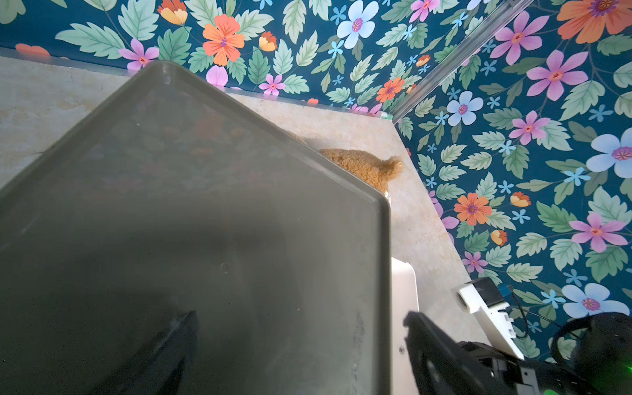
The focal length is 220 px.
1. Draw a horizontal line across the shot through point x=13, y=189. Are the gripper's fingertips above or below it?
Below
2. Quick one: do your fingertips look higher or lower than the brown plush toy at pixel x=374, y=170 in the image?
Lower
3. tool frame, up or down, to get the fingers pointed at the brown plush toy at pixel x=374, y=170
Down
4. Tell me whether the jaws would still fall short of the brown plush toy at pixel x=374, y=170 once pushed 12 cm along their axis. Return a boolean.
True
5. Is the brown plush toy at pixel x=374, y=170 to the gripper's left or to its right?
Right
